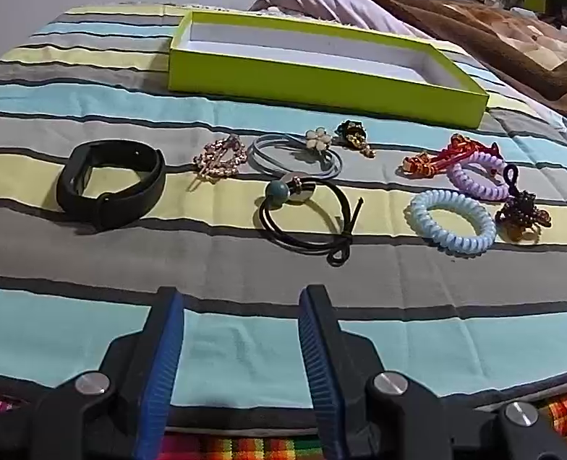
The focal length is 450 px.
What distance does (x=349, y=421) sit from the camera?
0.250 ft

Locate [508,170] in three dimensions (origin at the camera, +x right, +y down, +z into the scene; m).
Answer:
(0.168, -0.040, 0.299)

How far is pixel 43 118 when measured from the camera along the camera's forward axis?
266 millimetres

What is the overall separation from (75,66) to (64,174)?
7.65 inches

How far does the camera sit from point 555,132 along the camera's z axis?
1.354 feet

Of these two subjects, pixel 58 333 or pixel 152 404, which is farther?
pixel 58 333

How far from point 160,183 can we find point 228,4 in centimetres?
144.4

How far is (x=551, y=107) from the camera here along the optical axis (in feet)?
2.196

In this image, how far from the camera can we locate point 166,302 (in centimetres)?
10.8

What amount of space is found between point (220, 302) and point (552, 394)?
0.493ft

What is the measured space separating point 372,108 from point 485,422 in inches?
12.19

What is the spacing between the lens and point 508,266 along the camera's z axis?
23.0cm

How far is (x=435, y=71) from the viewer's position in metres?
0.451

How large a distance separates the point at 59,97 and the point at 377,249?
0.827ft

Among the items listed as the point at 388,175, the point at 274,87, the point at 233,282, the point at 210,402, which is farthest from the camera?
the point at 274,87

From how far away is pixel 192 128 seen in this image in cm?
28.7

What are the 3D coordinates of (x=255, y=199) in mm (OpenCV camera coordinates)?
(-15, -16, 240)

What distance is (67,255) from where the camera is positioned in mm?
181

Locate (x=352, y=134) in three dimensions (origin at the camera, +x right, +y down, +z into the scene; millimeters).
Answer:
(49, -66, 307)

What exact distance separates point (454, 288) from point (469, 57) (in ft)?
1.662

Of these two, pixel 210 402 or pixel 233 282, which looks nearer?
pixel 210 402

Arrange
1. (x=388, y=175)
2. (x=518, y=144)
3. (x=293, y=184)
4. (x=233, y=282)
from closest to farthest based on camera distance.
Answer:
1. (x=233, y=282)
2. (x=293, y=184)
3. (x=388, y=175)
4. (x=518, y=144)

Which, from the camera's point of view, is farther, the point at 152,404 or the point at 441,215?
the point at 441,215
